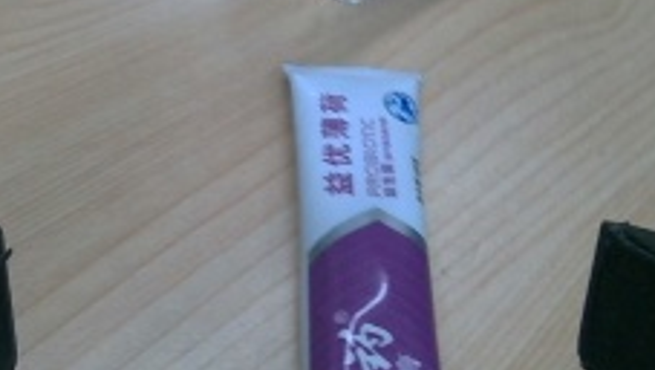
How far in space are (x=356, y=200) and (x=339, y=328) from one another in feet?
0.12

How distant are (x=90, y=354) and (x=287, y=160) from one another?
8.4 cm

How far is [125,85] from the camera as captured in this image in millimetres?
208

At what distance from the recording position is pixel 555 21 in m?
0.25

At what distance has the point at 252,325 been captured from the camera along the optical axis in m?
0.17

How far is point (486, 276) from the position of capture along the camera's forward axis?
0.19m

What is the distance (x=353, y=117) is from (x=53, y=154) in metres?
0.10

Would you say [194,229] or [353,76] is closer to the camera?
[194,229]

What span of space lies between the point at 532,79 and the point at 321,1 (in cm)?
7.9

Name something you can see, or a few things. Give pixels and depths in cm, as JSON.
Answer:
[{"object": "tube", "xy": [370, 330], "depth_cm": 15.3}]

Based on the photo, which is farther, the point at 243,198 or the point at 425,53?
the point at 425,53

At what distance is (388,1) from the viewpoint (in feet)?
0.80

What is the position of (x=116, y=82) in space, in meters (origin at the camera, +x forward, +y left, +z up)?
(0.209, 0.072, 0.035)

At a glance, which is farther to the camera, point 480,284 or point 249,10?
point 249,10

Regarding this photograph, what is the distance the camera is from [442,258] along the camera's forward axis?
0.622ft

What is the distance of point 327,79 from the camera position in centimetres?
20.2

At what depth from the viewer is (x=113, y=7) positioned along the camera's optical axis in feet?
0.74

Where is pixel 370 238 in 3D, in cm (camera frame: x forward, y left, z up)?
(16.8, -1.1, -1.4)
